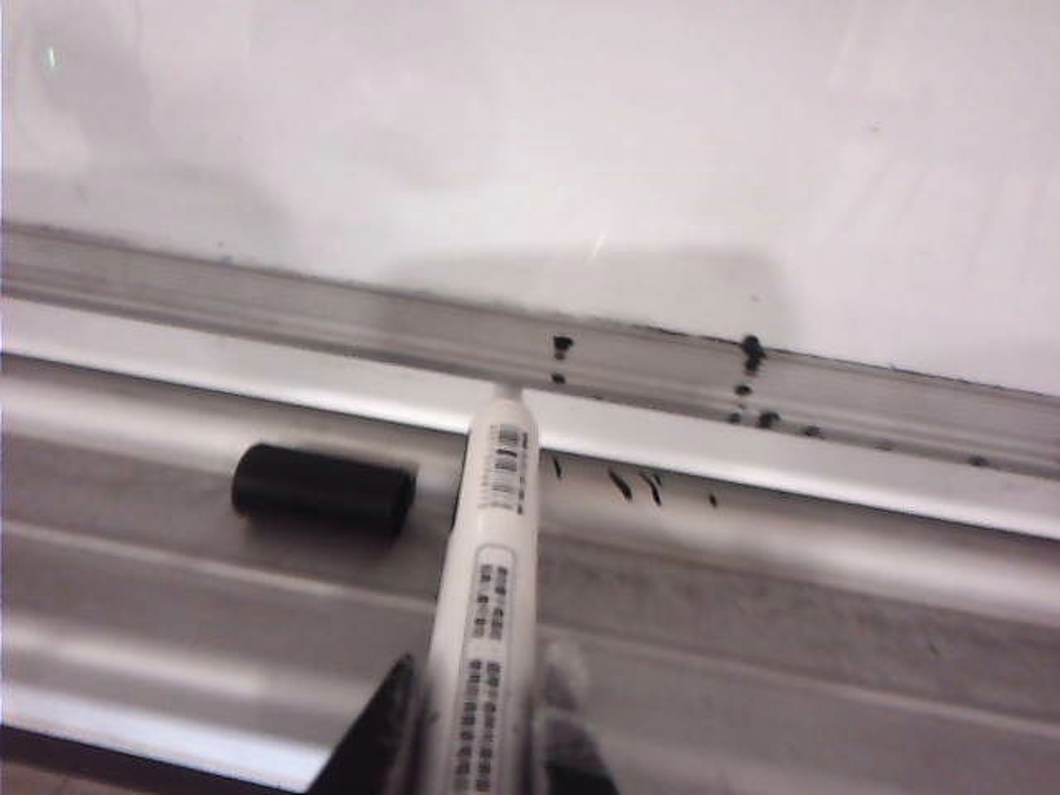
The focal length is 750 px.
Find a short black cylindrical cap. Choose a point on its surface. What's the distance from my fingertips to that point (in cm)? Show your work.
Where the fingertips would meet: pixel (469, 688), depth ≈ 9.6 cm
Short black cylindrical cap: pixel (361, 496), depth ≈ 14.6 cm
Forward = object depth - fingertip depth = 14.6 - 9.6 = 5.0 cm
Right of the fingertips ≈ -2.6 cm
Down from the fingertips ≈ -1.8 cm
Total distance = √(forward² + right² + down²) = √(5.0² + (-2.6)² + (-1.8)²) = 5.9 cm
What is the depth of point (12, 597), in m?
0.128
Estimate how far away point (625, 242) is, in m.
0.141
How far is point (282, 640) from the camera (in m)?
0.127
